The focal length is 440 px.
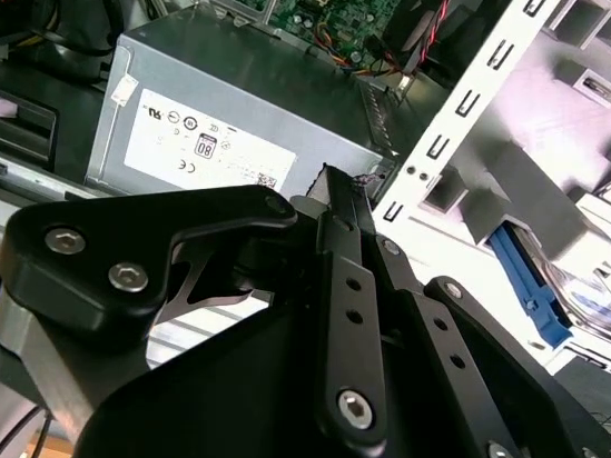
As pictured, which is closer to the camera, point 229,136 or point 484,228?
point 229,136

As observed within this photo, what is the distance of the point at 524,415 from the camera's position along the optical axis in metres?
0.090

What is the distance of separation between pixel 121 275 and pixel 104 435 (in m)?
0.027

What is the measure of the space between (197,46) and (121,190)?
0.276ft

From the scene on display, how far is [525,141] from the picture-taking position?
0.364 m

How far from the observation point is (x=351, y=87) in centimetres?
30.3

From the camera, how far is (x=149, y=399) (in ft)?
0.198

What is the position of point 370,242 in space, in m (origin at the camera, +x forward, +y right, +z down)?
(0.125, 0.018, 0.004)

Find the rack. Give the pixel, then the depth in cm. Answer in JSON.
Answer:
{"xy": [605, 69], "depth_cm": 32.9}

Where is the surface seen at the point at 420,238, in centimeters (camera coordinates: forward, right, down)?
(42.8, 11.1, 0.9)

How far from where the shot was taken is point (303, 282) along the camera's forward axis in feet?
0.346

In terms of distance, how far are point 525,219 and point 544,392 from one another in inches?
9.64

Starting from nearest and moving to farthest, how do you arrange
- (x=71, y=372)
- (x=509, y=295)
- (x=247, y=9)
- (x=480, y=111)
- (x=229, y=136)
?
(x=71, y=372) → (x=480, y=111) → (x=229, y=136) → (x=247, y=9) → (x=509, y=295)

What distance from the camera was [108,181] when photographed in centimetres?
22.6

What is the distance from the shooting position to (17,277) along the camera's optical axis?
0.070m

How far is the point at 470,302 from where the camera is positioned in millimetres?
114

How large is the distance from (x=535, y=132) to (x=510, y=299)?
189 mm

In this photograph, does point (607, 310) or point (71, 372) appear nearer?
point (71, 372)
